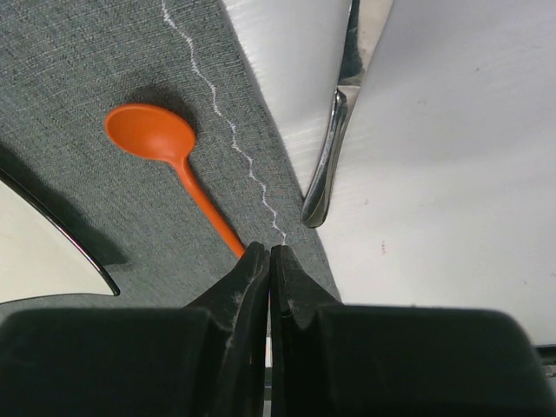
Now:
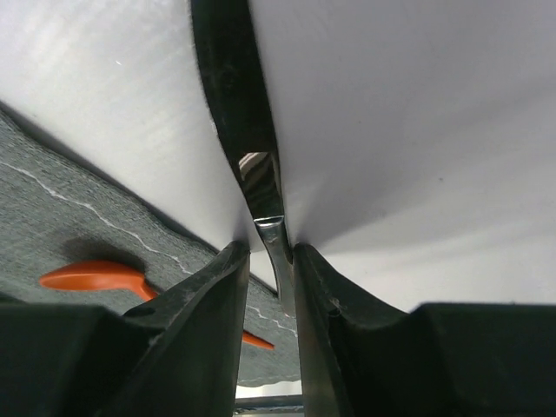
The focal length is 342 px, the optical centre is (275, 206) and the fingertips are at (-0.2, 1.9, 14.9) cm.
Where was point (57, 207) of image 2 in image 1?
[157, 38]
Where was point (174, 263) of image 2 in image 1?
[228, 134]
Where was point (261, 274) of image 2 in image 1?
[297, 164]
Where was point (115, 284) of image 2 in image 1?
[162, 153]
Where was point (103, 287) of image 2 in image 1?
[150, 156]
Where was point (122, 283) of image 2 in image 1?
[169, 154]
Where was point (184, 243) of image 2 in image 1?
[257, 102]
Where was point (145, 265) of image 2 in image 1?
[198, 134]
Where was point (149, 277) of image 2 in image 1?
[192, 154]
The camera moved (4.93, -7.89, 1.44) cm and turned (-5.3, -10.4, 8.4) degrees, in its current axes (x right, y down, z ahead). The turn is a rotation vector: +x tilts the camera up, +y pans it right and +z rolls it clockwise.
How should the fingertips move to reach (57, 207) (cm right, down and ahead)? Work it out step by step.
Match in image 1: (157, 38)
Lens distortion: small
With the camera's turn undone = (157, 38) rotated by (5.3, 10.4, -8.4) degrees = (194, 22)
Shift in y = 22 − 207 = -185 px
Pixels from centre = 22 − 206 = -184 px
Depth = (focal length × move down − pixels from centre × move ahead) / shift = (342 × (-7.89) − (-184) × 1.44) / (-185) = (-2698.38 − (-264.96)) / (-185) = -2433.42 / (-185) = 13.2 cm
Right of the camera = (x − centre x) × depth / focal length = (57 − 275) × 13.2 / 342 = -8.4 cm
Down from the camera = (y − centre y) × depth / focal length = (207 − 206) × 13.2 / 342 = 0.0 cm
From the fingertips = (right, down, depth) − fingertips = (-8.4, 0.0, 13.2) − (-0.2, 1.9, 14.9) = (-8.2, -1.9, -1.7) cm
Between the fingers? no
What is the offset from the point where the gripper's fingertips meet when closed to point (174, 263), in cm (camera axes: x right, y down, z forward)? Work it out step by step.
Match in image 1: (228, 134)
Lens distortion: small
With the camera's turn undone = (228, 134) rotated by (5.3, 10.4, -8.4) degrees = (277, 105)
Shift in y = 105 − 263 = -158 px
Pixels from centre = 105 − 206 = -101 px
Depth = (focal length × move down − pixels from centre × move ahead) / shift = (342 × (-7.89) − (-101) × 1.44) / (-158) = (-2698.38 − (-145.44)) / (-158) = -2552.94 / (-158) = 16.2 cm
Right of the camera = (x − centre x) × depth / focal length = (174 − 275) × 16.2 / 342 = -4.8 cm
Down from the camera = (y − centre y) × depth / focal length = (263 − 206) × 16.2 / 342 = 2.7 cm
From the fingertips = (right, down, depth) − fingertips = (-4.8, 2.7, 16.2) − (-0.2, 1.9, 14.9) = (-4.6, 0.8, 1.3) cm
Between the fingers? maybe
